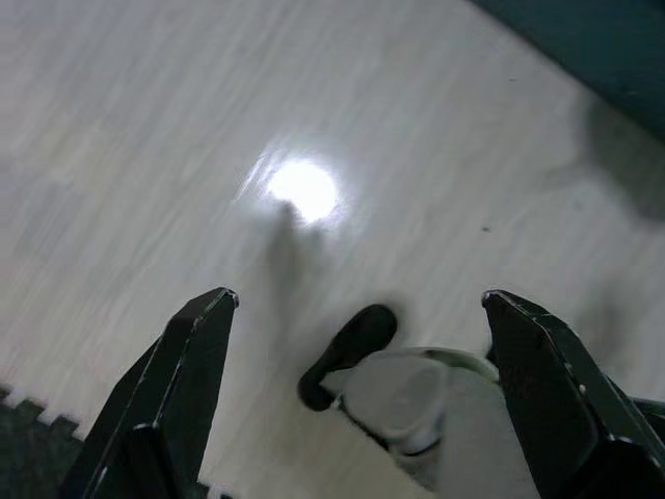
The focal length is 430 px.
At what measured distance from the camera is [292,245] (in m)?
0.628

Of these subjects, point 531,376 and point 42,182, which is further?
point 42,182

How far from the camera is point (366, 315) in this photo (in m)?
0.633

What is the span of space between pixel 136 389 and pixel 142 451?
0.034ft

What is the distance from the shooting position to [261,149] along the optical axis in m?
0.608

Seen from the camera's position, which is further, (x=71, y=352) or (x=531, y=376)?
(x=71, y=352)

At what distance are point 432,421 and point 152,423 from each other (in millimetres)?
241

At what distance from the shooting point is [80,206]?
589 millimetres

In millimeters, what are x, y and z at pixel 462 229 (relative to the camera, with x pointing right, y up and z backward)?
(192, 32, -648)

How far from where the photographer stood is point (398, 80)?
62.0 centimetres

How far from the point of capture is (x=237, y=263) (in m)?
0.616

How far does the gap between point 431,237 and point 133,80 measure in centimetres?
47.5

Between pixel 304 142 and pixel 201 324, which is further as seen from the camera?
pixel 304 142

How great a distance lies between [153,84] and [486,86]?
1.561 ft

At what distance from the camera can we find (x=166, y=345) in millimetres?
81

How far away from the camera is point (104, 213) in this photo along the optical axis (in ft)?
1.947

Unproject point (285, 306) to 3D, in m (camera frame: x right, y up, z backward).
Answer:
(-0.074, -0.082, -0.632)
